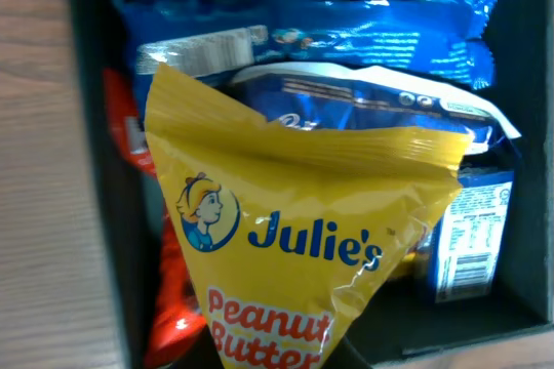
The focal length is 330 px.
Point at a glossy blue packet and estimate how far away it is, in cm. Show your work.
Pixel: (310, 95)
Edge pixels: (232, 82), (510, 123)
Span in pixels = √((510 − 232)² + (123 − 82)²) = 281 px
Real span ≈ 13.0 cm
Depth = focal length × real span / span in pixels = 330 × 13.0 / 281 = 15.3 cm
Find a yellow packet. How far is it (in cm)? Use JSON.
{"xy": [303, 208], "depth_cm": 6.9}
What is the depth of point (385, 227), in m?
0.07
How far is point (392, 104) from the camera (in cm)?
15.7
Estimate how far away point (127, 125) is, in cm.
14.1
